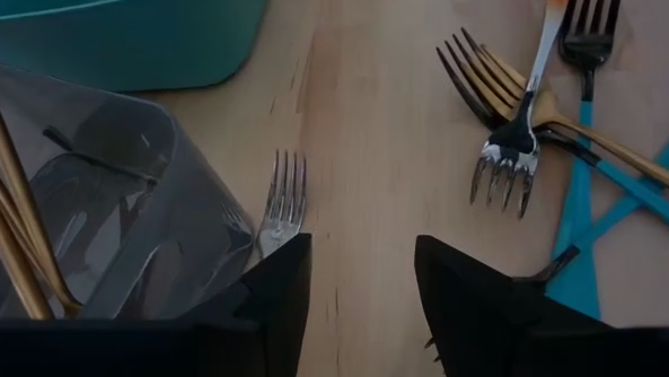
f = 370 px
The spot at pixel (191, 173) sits 13 centimeters from the camera.
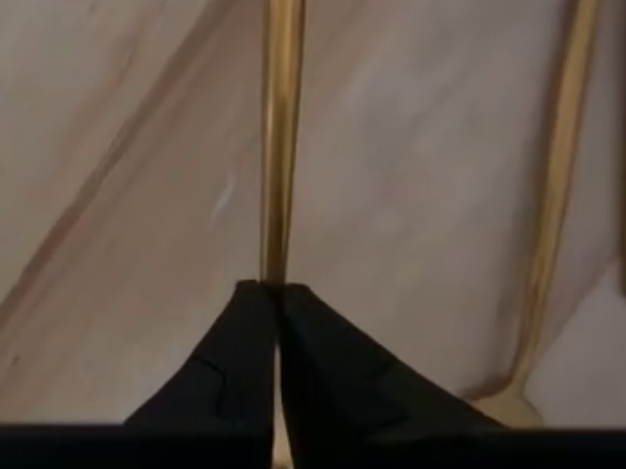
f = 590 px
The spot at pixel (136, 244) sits 16 centimeters from the camera.
